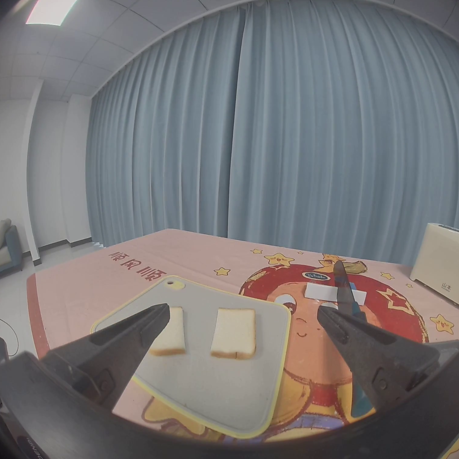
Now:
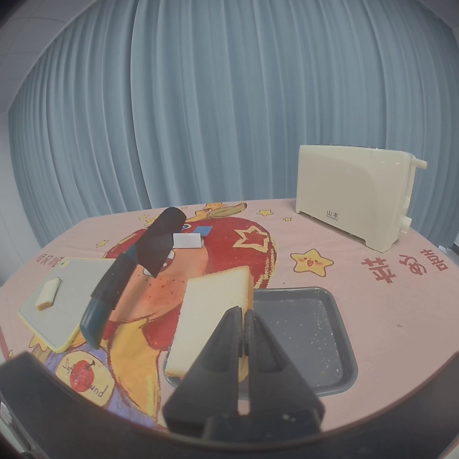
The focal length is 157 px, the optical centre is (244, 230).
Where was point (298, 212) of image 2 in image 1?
[413, 279]
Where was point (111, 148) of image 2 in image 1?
[201, 167]
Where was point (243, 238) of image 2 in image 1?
[390, 300]
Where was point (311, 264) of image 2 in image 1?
[443, 325]
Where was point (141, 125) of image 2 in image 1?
[238, 154]
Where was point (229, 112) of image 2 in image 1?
[327, 163]
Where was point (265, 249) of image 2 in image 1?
[412, 312]
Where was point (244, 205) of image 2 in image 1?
[362, 264]
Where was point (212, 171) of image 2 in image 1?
[299, 216]
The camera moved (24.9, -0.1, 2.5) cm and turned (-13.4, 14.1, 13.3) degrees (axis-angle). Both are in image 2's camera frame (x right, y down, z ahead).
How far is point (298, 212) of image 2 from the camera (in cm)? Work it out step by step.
In image 1: (413, 279)
Lens distortion: too large to triangulate
Depth ≈ 37.0 cm
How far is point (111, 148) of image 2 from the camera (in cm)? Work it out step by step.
In image 1: (201, 167)
Lens distortion: too large to triangulate
Depth ≈ 82.8 cm
